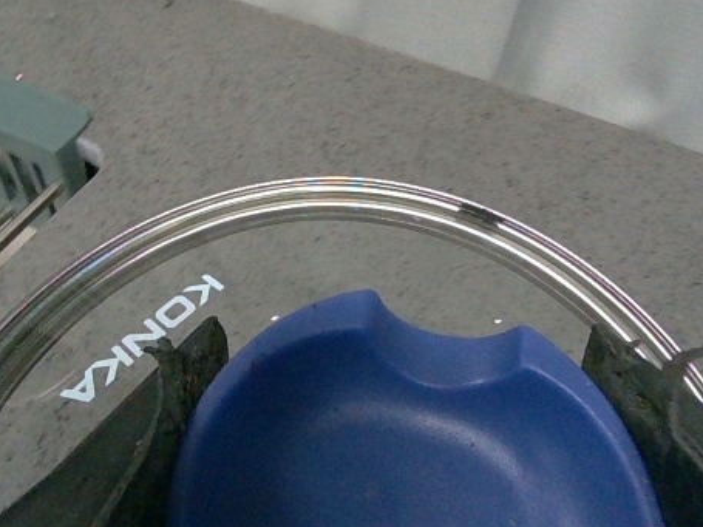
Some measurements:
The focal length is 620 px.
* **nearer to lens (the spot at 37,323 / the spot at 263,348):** spot at 263,348
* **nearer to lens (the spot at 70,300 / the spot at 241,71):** spot at 70,300
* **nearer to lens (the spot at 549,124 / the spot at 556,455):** spot at 556,455
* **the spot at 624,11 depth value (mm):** 354
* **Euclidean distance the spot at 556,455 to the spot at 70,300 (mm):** 97
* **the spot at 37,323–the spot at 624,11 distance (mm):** 359
